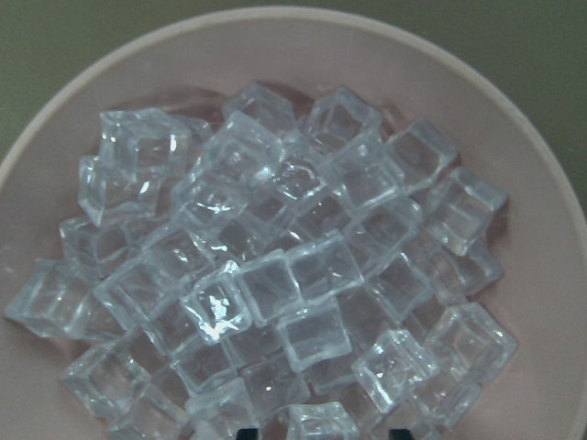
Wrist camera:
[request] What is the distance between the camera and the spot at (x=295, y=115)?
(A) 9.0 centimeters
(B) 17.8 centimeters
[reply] B
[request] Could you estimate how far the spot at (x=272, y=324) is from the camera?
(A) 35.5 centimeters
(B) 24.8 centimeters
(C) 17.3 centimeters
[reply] C
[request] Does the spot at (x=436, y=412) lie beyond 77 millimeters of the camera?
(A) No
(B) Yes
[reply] B
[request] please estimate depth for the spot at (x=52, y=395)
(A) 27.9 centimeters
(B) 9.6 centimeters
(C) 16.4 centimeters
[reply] C
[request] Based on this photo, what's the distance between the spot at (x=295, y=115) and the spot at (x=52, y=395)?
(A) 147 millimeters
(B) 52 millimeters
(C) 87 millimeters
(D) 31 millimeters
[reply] A
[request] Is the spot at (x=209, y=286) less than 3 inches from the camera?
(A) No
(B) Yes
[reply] A
